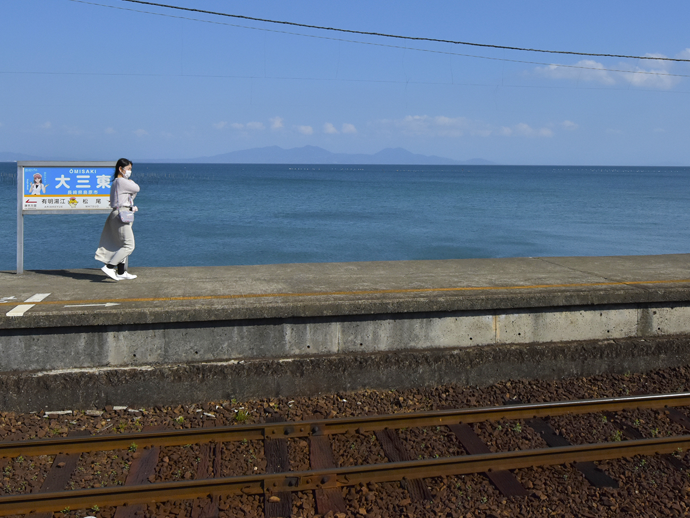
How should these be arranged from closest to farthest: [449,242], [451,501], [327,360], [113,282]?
[451,501] < [327,360] < [113,282] < [449,242]

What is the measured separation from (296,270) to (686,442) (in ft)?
19.6

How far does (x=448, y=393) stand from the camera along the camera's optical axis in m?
7.88

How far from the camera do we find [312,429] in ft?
21.5

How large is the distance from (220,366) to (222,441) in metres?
1.33

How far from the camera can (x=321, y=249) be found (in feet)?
110

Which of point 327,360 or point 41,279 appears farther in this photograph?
point 41,279

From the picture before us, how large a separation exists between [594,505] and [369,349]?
11.0ft

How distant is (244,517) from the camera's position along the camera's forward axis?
5.09 meters

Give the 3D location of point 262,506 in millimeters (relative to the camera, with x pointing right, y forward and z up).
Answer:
(-584, 5229, -1769)

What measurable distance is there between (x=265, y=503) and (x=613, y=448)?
288 cm

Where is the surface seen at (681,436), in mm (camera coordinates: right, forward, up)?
(2845, 6007, -1499)

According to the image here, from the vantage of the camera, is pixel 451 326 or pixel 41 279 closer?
pixel 451 326

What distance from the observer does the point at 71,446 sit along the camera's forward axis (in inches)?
244

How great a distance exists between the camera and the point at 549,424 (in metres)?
6.80

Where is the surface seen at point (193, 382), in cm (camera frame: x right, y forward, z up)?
(-157, 763, -128)

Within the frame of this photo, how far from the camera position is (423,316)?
26.7 feet

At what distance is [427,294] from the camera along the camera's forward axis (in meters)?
8.56

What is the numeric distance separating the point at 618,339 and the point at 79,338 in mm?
6096

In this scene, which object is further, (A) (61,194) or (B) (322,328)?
(A) (61,194)

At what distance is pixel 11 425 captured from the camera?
7056 mm

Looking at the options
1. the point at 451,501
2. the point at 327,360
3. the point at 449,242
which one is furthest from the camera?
the point at 449,242

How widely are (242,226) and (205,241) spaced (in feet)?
26.3
